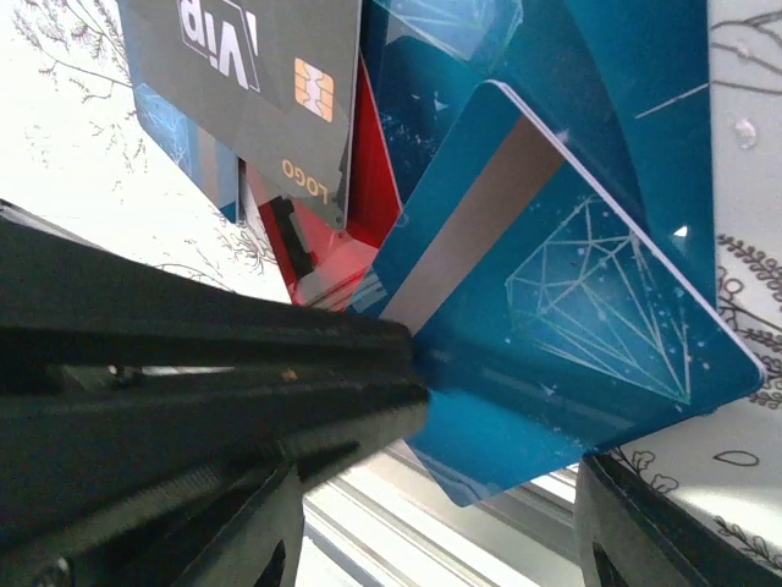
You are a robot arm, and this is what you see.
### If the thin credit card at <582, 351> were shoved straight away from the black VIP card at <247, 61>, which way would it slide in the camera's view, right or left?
right

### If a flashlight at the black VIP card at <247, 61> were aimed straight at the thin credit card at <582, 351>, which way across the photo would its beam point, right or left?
right

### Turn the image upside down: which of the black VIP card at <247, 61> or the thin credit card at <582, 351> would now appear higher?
the thin credit card

